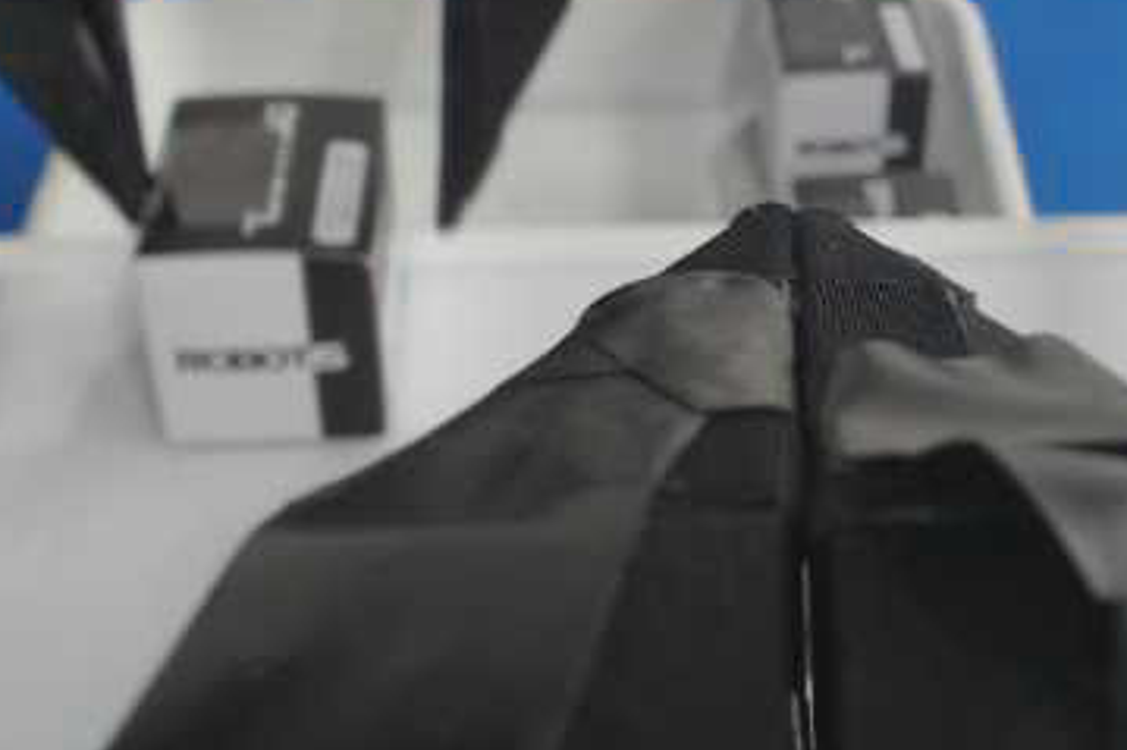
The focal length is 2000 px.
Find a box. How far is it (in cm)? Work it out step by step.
Pixel: (271, 218)
Endpoints: (265, 95), (265, 440)
Apparent size = 440 - 95 = 345 px
Physical size ≈ 7.7 cm
Distance = focal length · physical size / apparent size = 2000 · 7.7 / 345 = 44.6 cm
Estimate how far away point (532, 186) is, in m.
0.64
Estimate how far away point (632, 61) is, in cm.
67.4
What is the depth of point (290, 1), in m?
0.65
